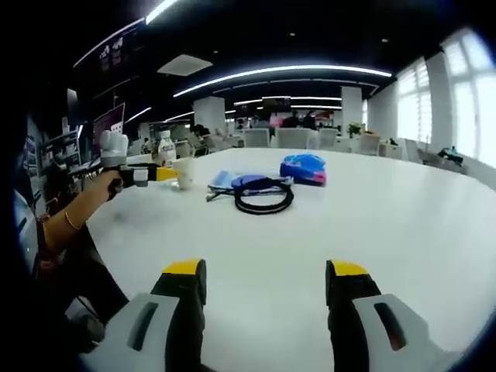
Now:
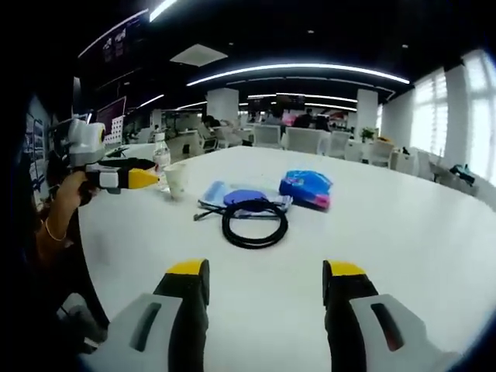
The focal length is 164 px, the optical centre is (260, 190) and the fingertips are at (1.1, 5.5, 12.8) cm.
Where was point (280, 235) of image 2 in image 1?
[287, 202]
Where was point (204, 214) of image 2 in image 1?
[215, 195]
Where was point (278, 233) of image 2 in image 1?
[286, 201]
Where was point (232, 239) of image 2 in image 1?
[245, 208]
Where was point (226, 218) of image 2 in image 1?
[237, 194]
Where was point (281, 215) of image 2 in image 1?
[286, 188]
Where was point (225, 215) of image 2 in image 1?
[236, 193]
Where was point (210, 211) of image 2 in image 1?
[219, 193]
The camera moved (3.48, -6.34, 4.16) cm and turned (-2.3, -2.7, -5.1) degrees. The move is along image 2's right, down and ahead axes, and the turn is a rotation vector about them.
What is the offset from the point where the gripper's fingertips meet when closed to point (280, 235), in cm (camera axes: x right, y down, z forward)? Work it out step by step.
Match in image 1: (287, 202)
Lens distortion: small
Corrected for the turn = (287, 202) rotated by (2.3, 2.7, 5.1) degrees = (294, 198)
Parallax in y = 198 − 235 = -37 px
Pixels from centre = 198 − 190 = 8 px
Depth = (focal length × move down − pixels from centre × move ahead) / parallax = (164 × (-6.34) − 8 × 4.16) / (-37) = (-1039.76 − 33.28) / (-37) = -1073.04 / (-37) = 29.0 cm
Right of the camera ≈ 3.6 cm
Down from the camera ≈ 8.2 cm
From the fingertips = (right, down, depth) − fingertips = (3.6, 8.2, 29.0) − (1.1, 5.5, 12.8) = (2.5, 2.7, 16.2) cm
Would closing now pinch that exact spot? no
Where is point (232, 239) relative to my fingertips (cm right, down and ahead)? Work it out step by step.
Match in image 1: (245, 208)
Lens distortion: small
Corrected for the turn = (245, 208) rotated by (2.3, 2.7, 5.1) degrees = (252, 200)
Parallax in y = 200 − 239 = -39 px
Pixels from centre = 200 − 190 = 10 px
Depth = (focal length × move down − pixels from centre × move ahead) / parallax = (164 × (-6.34) − 10 × 4.16) / (-39) = (-1039.76 − 41.6) / (-39) = -1081.36 / (-39) = 27.7 cm
Right of the camera ≈ -4.9 cm
Down from the camera ≈ 8.6 cm
From the fingertips = (right, down, depth) − fingertips = (-4.9, 8.6, 27.7) − (1.1, 5.5, 12.8) = (-6.0, 3.1, 14.9) cm
Would closing now pinch that exact spot? no
